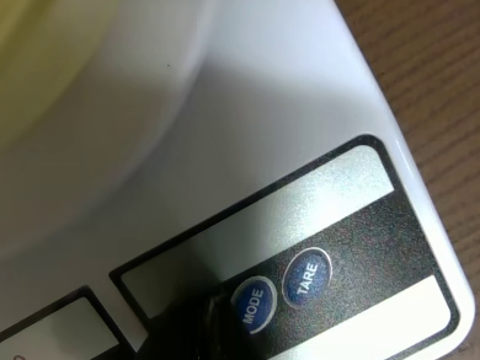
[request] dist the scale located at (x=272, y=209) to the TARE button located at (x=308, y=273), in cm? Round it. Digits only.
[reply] 2
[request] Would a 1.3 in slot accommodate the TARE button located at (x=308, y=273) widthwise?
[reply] yes
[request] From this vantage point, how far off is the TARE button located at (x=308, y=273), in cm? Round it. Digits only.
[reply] 9
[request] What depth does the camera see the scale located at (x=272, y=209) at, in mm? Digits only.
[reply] 89
